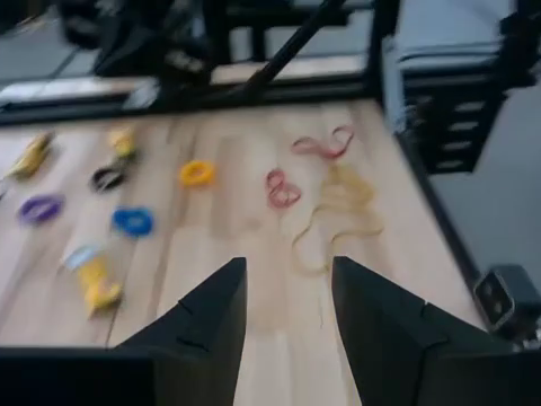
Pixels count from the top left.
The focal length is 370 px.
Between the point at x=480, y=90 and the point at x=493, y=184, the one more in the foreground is the point at x=480, y=90.
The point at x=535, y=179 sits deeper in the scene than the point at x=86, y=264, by 139 cm.
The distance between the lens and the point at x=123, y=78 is 41 cm.
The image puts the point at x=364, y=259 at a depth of 41 cm.
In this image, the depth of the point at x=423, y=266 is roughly 40 cm.
